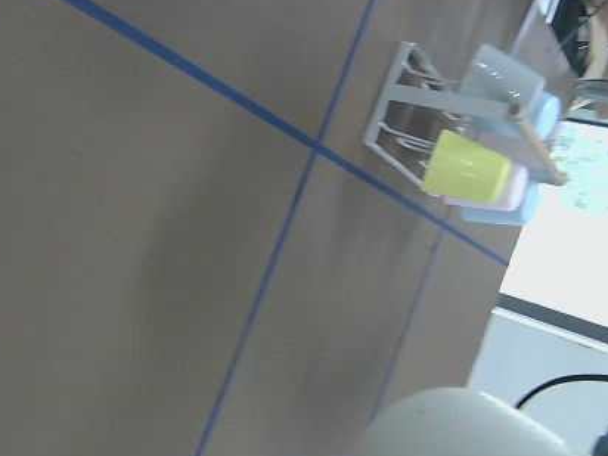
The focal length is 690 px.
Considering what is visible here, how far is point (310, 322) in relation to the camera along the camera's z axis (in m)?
0.840

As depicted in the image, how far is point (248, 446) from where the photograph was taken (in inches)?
31.72

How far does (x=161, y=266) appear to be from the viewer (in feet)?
2.254

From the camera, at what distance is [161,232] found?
673mm

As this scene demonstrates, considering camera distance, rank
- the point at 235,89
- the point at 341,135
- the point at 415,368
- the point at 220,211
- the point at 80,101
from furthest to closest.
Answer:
1. the point at 415,368
2. the point at 341,135
3. the point at 220,211
4. the point at 235,89
5. the point at 80,101

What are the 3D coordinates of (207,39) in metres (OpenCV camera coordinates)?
(-0.091, -0.177, 0.643)

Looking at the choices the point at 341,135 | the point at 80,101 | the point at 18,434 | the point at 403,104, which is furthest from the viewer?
the point at 403,104

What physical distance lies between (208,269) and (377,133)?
0.885 ft

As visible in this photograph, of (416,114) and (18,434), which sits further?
(416,114)

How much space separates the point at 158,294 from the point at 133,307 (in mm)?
32

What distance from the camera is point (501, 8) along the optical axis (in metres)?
1.003

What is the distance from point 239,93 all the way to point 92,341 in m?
0.275

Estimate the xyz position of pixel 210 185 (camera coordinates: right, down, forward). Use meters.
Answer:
(-0.098, -0.045, 0.715)

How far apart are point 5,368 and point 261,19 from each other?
0.412 m

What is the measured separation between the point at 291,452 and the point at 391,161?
390 millimetres

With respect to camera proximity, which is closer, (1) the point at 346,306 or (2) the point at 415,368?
(1) the point at 346,306

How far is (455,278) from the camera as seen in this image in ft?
3.577

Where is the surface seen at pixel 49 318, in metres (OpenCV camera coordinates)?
(-0.213, 0.075, 0.578)

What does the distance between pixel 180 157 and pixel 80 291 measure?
0.523 feet

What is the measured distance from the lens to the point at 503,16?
101.3 centimetres

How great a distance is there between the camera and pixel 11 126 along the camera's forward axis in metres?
0.489

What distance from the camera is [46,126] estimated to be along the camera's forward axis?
0.515 meters

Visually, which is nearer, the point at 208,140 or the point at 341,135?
the point at 208,140
